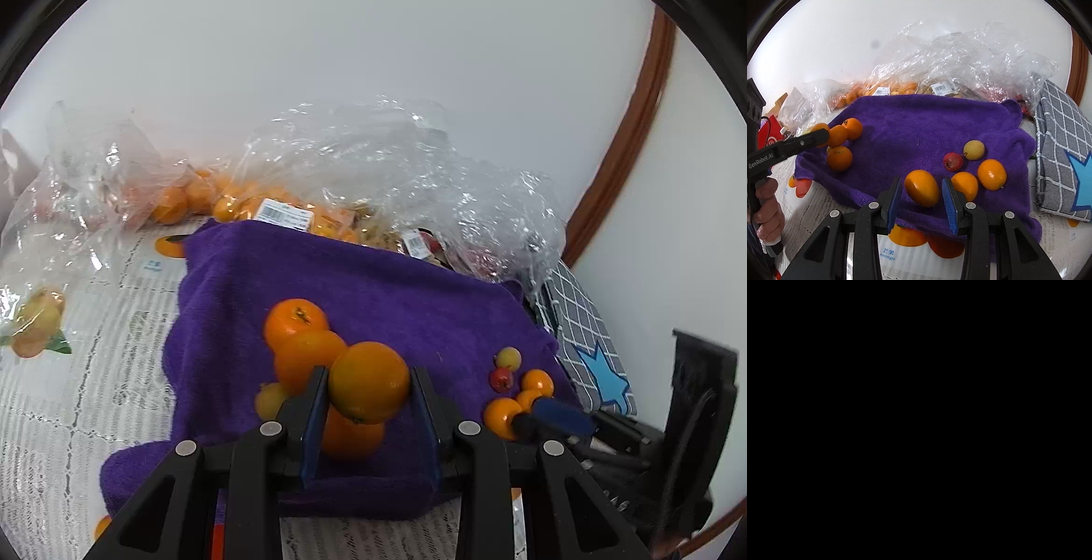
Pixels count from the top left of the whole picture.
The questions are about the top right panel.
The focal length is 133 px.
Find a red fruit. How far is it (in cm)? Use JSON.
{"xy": [953, 161], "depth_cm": 14.9}
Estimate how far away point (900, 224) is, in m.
0.12
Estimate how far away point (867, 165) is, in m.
0.18
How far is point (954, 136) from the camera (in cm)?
20.3
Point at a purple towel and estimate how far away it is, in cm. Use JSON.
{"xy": [919, 121], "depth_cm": 24.1}
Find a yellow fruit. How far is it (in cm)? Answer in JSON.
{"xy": [973, 150], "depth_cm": 15.5}
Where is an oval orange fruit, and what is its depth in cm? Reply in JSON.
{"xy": [921, 187], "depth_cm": 11.7}
